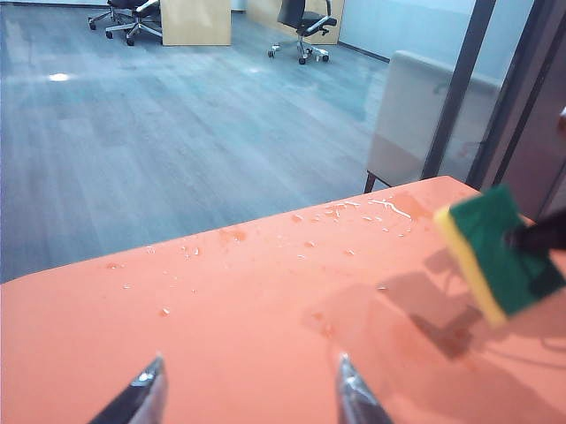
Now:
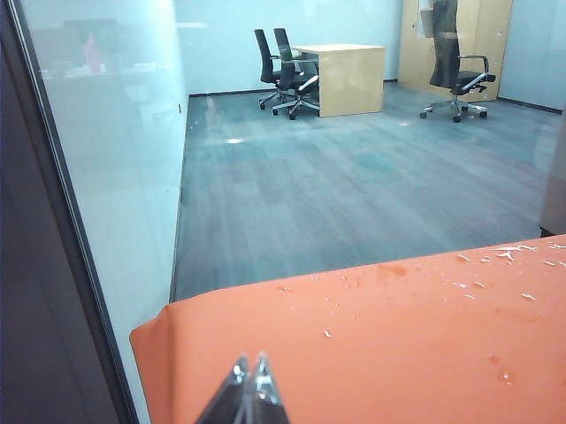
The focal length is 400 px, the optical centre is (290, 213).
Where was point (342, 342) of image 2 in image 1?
[180, 318]
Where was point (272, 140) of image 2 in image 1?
[107, 68]
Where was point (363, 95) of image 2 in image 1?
[211, 26]
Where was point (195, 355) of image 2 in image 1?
[7, 357]
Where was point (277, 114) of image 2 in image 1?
[111, 37]
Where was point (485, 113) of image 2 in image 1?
[327, 57]
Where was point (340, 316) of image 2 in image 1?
[178, 290]
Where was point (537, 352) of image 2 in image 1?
[352, 303]
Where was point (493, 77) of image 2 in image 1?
[335, 21]
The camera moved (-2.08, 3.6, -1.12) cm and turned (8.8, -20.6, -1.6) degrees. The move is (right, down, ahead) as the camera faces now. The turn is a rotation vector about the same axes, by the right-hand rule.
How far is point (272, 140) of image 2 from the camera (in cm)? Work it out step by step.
Match in image 1: (107, 68)
Lens distortion: small
Without the rotation = (107, 68) rotated by (-8.8, 20.6, 1.6) degrees = (269, 141)
Disparity in x = 269 − 272 = -3 px, too small to triangulate
Estimated depth ≈ 399.0 cm
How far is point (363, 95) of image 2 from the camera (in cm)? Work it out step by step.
Match in image 1: (211, 26)
Lens distortion: small
Without the rotation = (211, 26) rotated by (-8.8, 20.6, 1.6) degrees = (361, 97)
Disparity in x = 361 − 363 = -2 px, too small to triangulate
Estimated depth ≈ 471.1 cm
